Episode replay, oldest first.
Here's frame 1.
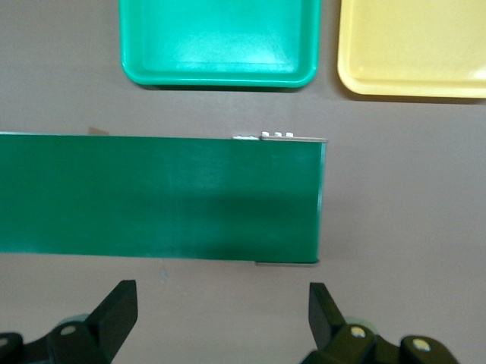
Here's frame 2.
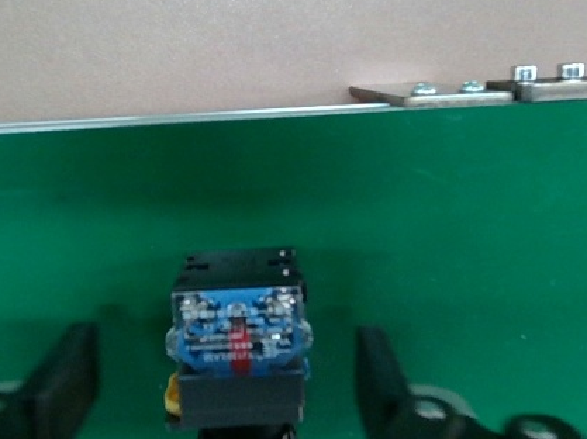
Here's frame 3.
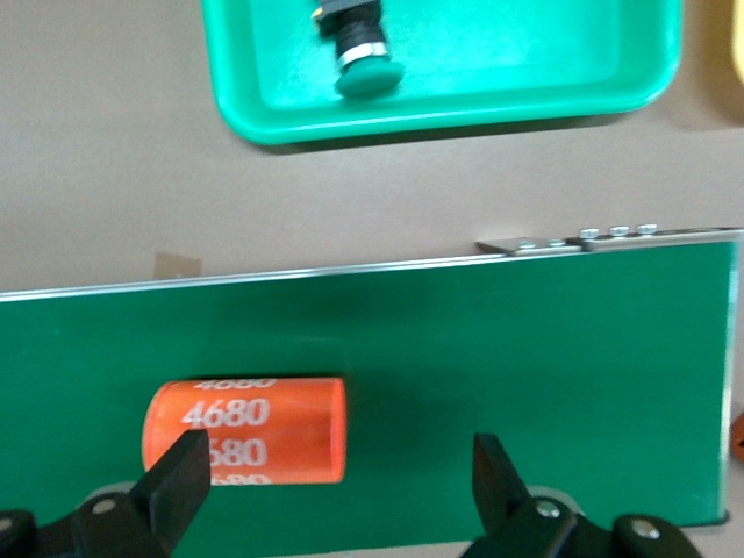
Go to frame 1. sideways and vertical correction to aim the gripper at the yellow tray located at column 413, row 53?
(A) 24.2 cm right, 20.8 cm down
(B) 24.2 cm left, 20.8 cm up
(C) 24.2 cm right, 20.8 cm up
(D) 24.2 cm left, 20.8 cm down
C
